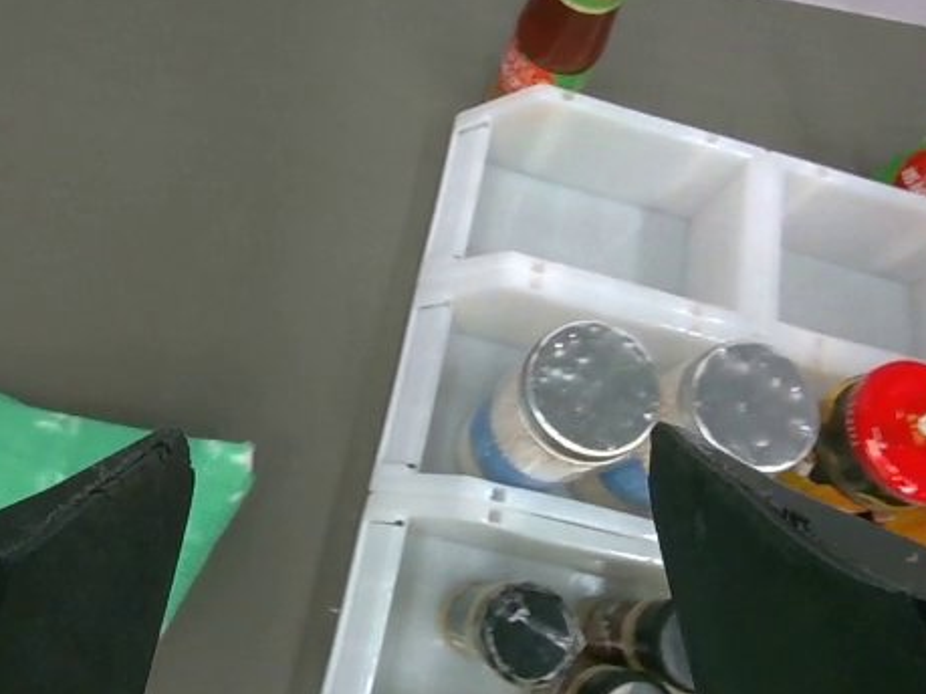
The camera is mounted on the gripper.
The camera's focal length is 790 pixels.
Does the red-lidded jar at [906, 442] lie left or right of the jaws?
Right.
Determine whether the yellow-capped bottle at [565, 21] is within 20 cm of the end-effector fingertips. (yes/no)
No.
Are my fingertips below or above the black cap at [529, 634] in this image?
Above.
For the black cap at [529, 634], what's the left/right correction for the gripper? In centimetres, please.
4.7 cm right.
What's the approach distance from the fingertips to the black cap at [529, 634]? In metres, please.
0.035 m.
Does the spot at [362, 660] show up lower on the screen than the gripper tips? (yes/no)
Yes.
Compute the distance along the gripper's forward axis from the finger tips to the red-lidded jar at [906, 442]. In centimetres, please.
10.8 cm.
